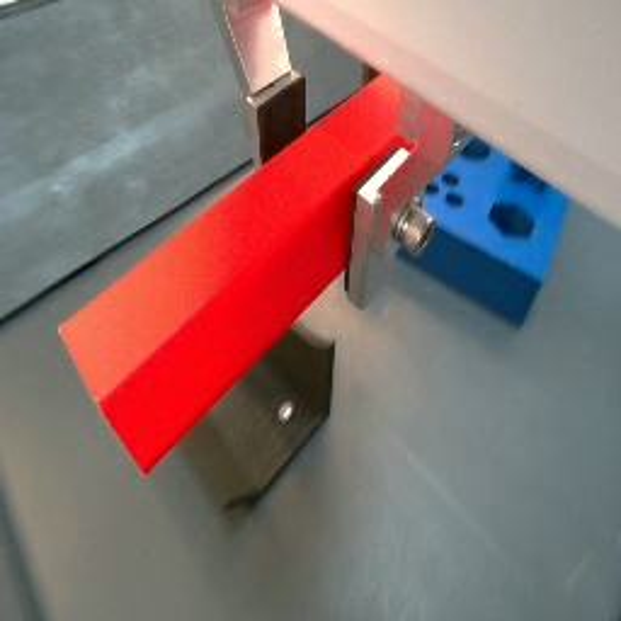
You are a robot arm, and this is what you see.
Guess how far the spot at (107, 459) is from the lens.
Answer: The camera is 0.302 m from the spot at (107, 459).
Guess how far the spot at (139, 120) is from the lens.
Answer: The camera is 0.437 m from the spot at (139, 120).
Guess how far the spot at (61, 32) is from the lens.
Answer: The camera is 0.407 m from the spot at (61, 32).
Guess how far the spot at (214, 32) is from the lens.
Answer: The camera is 0.486 m from the spot at (214, 32).
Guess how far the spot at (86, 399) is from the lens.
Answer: The camera is 0.330 m from the spot at (86, 399).
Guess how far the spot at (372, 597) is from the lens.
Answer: The camera is 0.252 m from the spot at (372, 597).
